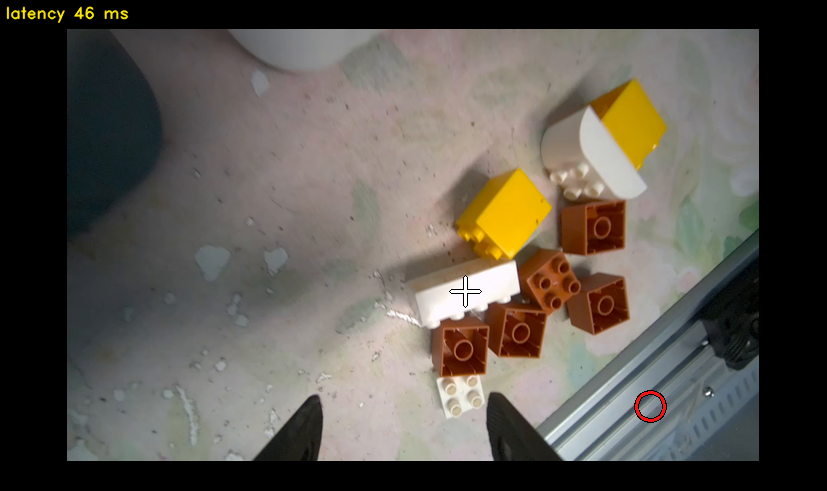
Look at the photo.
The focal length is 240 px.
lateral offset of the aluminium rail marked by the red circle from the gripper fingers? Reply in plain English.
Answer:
Looks like 23.2 cm right.
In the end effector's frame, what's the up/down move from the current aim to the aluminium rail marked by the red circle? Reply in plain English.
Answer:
Shift 12.3 cm down to line up.
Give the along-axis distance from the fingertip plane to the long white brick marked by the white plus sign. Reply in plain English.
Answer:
Looks like 5.9 cm.
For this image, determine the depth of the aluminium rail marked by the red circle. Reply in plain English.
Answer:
The camera is 22.4 cm from the aluminium rail marked by the red circle.
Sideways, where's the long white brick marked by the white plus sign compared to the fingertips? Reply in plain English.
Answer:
That's 3.8 cm right.
